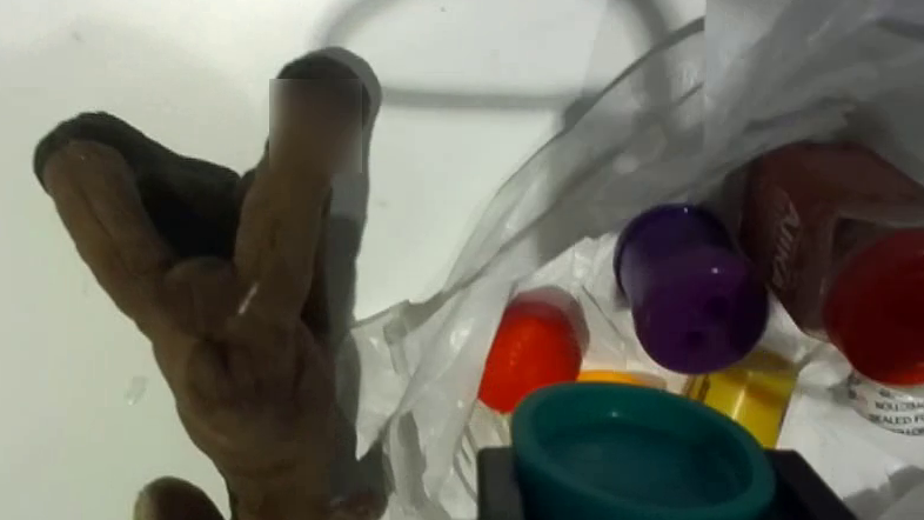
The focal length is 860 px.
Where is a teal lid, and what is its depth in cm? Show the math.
Position in the image: (645, 474)
Edges: (514, 453), (773, 486)
Apparent size = sqrt((773 - 514)^2 + (486 - 453)^2) = 261 px
True size ≈ 4.6 cm
Distance from the camera = focal length * true size / apparent size = 860 * 4.6 / 261 = 15.2 cm
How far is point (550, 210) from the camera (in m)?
0.28
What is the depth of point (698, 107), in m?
0.25
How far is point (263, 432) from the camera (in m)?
0.29
